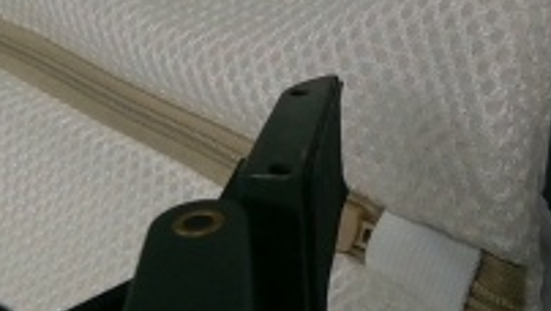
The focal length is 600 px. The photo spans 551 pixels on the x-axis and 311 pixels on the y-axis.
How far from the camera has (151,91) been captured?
0.168m

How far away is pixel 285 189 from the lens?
0.235 ft

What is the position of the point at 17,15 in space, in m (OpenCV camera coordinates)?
(-0.080, -0.045, 0.203)

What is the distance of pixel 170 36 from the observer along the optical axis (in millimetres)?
154

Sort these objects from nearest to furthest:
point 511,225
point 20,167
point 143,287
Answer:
point 143,287 < point 511,225 < point 20,167

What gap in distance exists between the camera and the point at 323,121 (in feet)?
0.277

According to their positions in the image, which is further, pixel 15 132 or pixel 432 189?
pixel 15 132

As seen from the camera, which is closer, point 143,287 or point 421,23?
point 143,287

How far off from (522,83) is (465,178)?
0.019m

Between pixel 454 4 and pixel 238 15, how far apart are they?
0.199ft

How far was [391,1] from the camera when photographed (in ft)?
0.378

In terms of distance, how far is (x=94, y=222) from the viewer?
6.40 inches

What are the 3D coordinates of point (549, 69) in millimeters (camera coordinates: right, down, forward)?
(46, -14, 94)

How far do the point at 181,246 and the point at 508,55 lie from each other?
0.199 ft

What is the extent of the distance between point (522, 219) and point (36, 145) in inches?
5.51

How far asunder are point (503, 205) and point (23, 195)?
0.136 meters

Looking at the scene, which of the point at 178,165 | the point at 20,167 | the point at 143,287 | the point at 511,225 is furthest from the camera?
the point at 20,167

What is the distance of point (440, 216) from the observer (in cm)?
10.0

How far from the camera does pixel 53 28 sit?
0.192 metres

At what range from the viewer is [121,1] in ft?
0.566

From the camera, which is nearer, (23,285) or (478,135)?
(478,135)

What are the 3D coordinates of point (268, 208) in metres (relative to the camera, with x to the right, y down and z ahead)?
(0.000, 0.006, 0.072)

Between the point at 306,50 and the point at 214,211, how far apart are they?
6.1 cm
